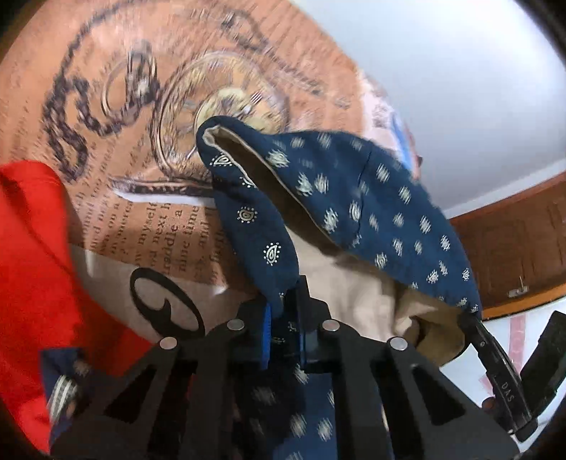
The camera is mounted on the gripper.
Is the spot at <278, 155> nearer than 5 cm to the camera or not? no
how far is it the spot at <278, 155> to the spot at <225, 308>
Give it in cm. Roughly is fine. 10 cm
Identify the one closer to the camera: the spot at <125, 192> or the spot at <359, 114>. the spot at <125, 192>
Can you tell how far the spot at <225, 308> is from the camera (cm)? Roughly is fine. 14 cm
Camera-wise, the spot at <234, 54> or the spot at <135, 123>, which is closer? the spot at <135, 123>
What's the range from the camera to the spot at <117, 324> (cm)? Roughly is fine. 11 cm
